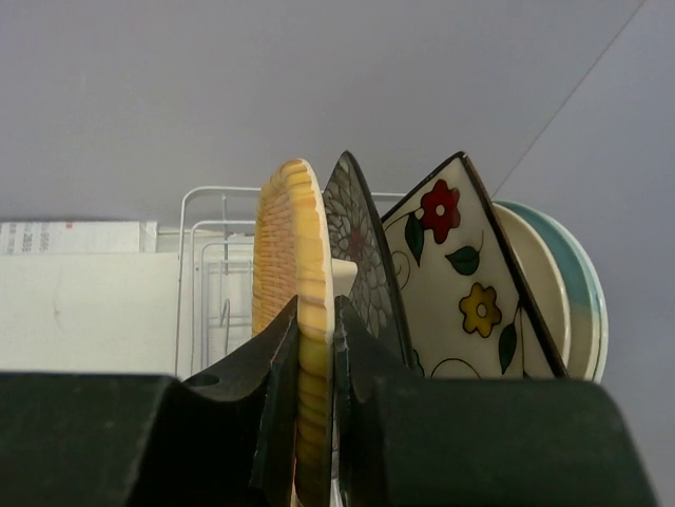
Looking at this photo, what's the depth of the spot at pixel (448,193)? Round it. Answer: 30 cm
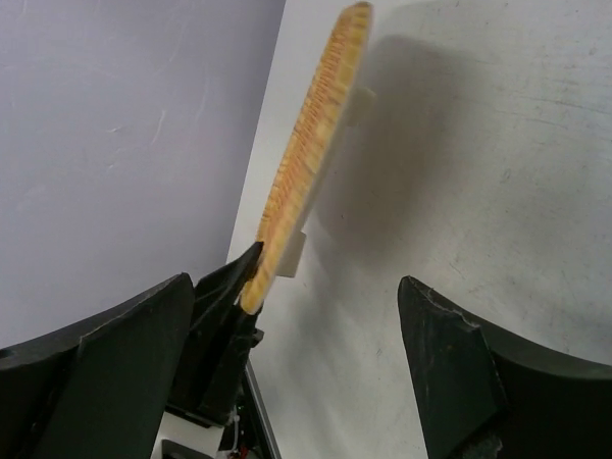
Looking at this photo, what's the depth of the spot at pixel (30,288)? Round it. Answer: 69 cm
